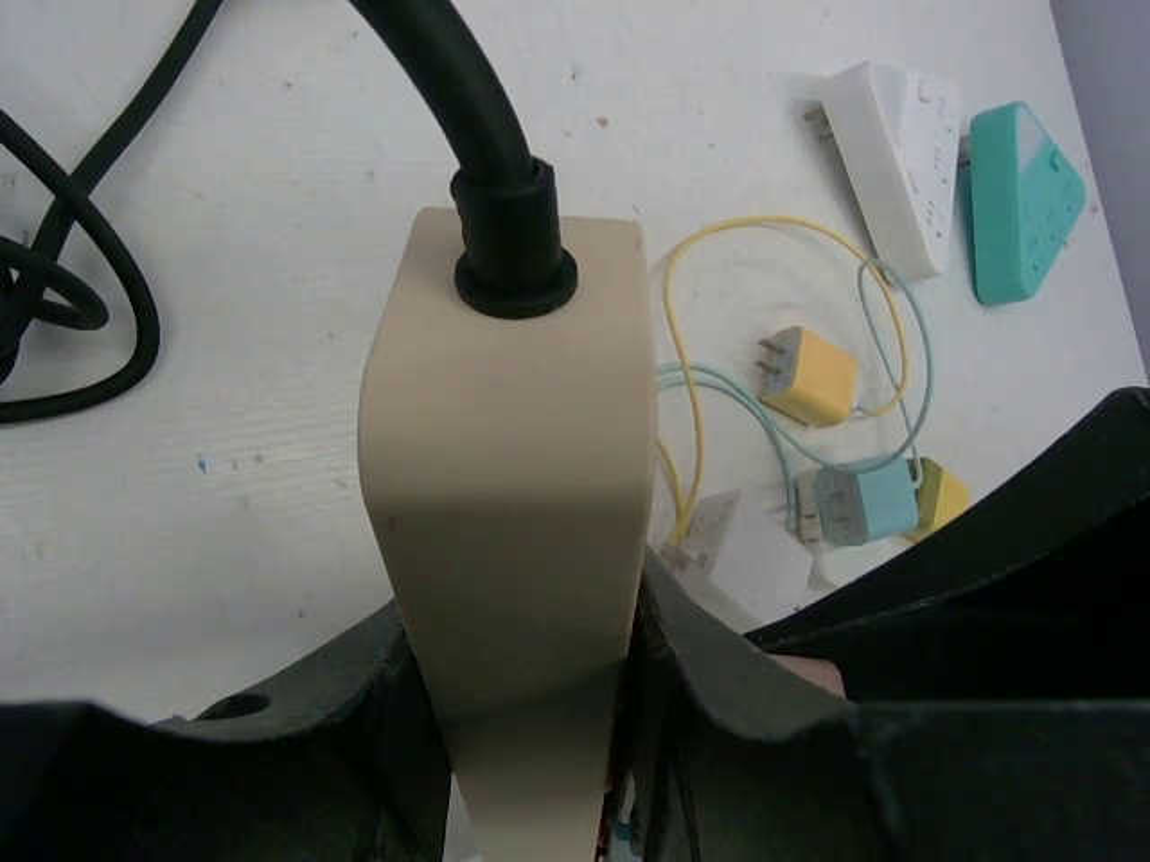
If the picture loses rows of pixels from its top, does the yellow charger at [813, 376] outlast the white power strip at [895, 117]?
Yes
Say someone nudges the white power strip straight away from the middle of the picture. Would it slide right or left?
Right
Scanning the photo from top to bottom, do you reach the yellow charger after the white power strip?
Yes
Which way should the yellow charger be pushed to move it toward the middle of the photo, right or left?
Left
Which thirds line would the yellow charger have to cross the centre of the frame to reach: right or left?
Left
